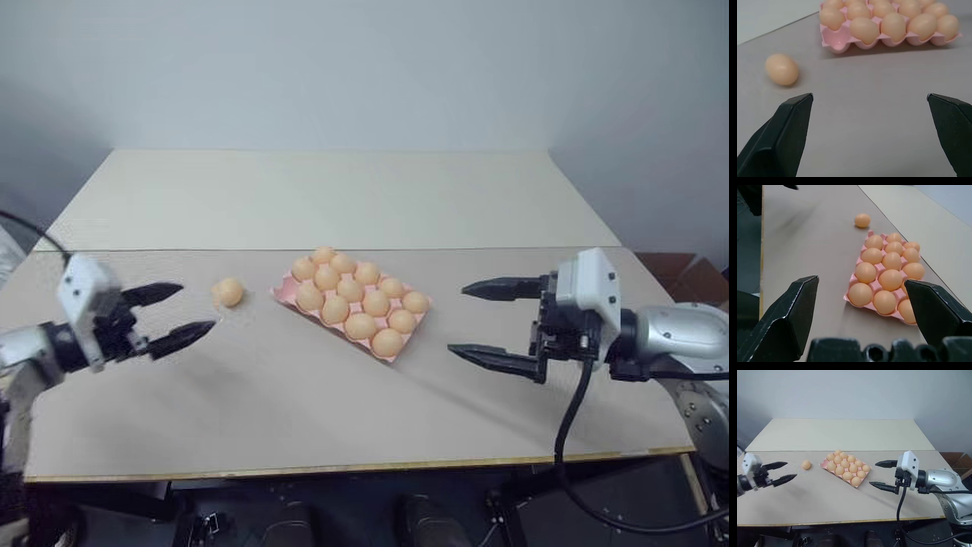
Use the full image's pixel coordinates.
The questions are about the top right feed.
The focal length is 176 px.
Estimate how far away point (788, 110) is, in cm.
7.1
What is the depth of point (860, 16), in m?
0.280
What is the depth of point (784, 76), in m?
0.212
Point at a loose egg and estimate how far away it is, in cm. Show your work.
Pixel: (782, 69)
Opposite edges: (769, 56), (794, 82)
Apparent span = sqrt((794 - 769)**2 + (82 - 56)**2) = 36 px
Physical span ~ 4.5 cm
Distance = focal length * physical span / apparent span = 176 * 4.5 / 36 = 22.0 cm
